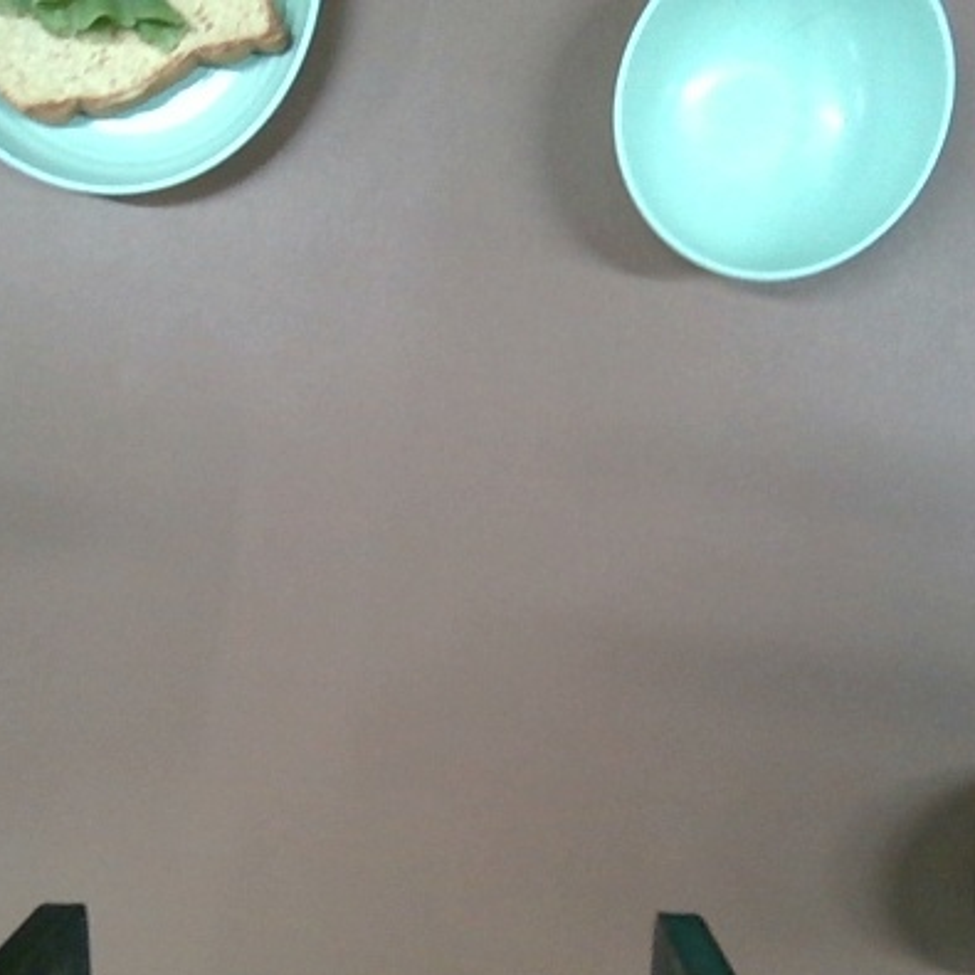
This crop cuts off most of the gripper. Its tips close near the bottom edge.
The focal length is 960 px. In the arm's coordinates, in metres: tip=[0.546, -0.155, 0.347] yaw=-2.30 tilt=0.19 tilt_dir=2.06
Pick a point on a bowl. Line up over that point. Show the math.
Bowl: at (778, 124)
Where the gripper would land: (455, 546)
Error right in the image ≈ 0.148 m
Error up in the image ≈ 0.196 m
Image right, in the arm's axes = (cos(yaw), sin(yaw)) = (cos(-2.30), sin(-2.30)) = (-0.666, -0.746)
Image up, in the arm's axes = (-sin(yaw), cos(yaw)) = (0.746, -0.666)
Move = error right * image right + error up * image up = 0.148 * (-0.666, -0.746) + 0.196 * (0.746, -0.666) = (0.048, -0.241) m
New position = tip + move = (0.546, -0.155) + (0.048, -0.241) = (0.594, -0.396) m
Length of the move = sqrt(0.048^2 + (-0.241)^2) = 0.246 m
Lined up to begin with (within 0.02 m)? 0.246 >= 0.02, so no
